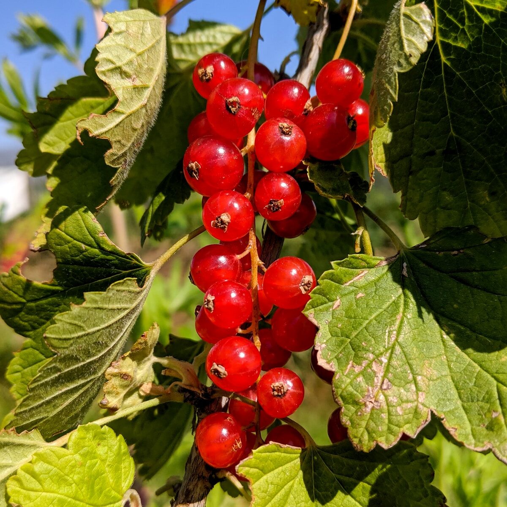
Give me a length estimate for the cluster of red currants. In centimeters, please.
6.5 cm.
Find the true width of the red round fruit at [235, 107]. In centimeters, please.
0.9 cm.
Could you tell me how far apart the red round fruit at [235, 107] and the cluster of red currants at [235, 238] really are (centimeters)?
2.2 cm.
